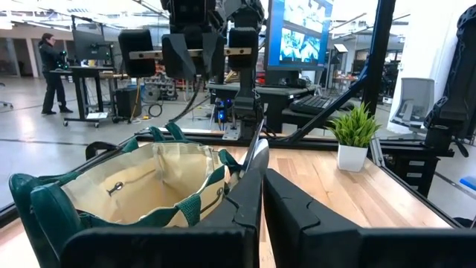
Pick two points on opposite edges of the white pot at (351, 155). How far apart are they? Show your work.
Physical size ≈ 5.1 cm
Edge pixels: (338, 157), (364, 160)
Size in pixels = √((364 − 338)² + (160 − 157)²) = 26 px
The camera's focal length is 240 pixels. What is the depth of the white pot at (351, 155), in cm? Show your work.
Distance = focal length × physical size / size in pixels = 240 × 5.1 / 26 = 47.1 cm
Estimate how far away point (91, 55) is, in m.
3.195
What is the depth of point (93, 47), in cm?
319.1
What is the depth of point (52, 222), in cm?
12.6
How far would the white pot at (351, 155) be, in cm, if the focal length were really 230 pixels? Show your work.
Distance = focal length × physical size / size in pixels = 230 × 5.1 / 26 = 45.1 cm
